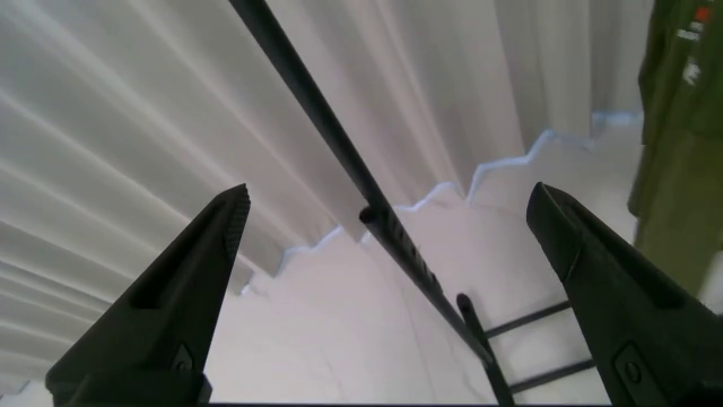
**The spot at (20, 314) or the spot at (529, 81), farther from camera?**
The spot at (20, 314).

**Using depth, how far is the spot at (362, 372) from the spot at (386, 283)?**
0.29 m.

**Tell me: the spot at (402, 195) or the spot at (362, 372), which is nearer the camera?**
The spot at (362, 372).

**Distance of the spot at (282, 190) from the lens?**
1.22 m.

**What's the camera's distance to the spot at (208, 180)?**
1.12 m.

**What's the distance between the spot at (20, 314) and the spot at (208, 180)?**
0.89 m.

